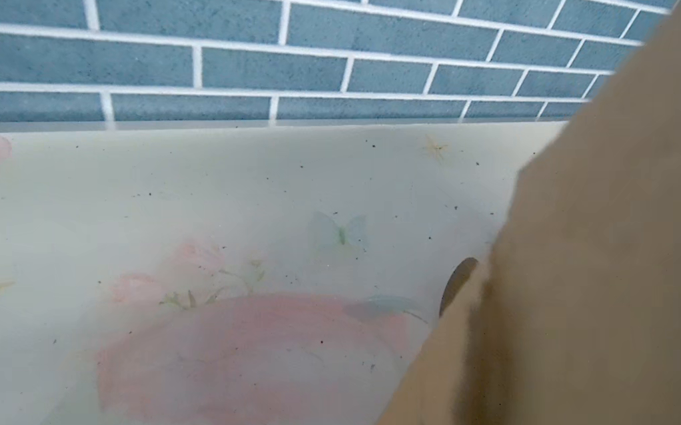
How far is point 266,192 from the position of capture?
0.344 m

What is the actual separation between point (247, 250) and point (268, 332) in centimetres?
5.8

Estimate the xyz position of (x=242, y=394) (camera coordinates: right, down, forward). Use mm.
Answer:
(-48, 89, 249)

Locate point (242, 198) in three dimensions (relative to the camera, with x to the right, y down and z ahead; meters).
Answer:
(-0.066, -0.009, 0.336)

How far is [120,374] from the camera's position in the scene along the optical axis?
248mm

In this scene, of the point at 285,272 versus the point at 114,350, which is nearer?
the point at 114,350

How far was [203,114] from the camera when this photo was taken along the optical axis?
41.2 centimetres

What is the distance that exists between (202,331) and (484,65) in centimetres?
36.8

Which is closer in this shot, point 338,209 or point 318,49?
point 338,209

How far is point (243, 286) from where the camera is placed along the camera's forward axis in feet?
0.959

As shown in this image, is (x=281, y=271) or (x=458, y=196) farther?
(x=458, y=196)

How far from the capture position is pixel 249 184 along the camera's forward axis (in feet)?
1.137

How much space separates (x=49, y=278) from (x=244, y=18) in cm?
20.9

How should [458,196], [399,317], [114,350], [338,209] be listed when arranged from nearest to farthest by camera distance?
[114,350], [399,317], [338,209], [458,196]

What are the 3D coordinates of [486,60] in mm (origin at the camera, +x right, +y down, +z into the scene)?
(159, -151, 459)

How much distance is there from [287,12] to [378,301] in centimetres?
22.3

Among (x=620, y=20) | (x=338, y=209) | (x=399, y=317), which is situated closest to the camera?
(x=399, y=317)

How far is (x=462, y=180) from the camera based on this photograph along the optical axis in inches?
15.72

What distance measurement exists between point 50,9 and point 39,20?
0.034ft

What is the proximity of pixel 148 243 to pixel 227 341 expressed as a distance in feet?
0.264

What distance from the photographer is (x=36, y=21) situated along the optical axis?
0.329 m

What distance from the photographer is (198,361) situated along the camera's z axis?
257 millimetres

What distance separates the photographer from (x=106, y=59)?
0.358m
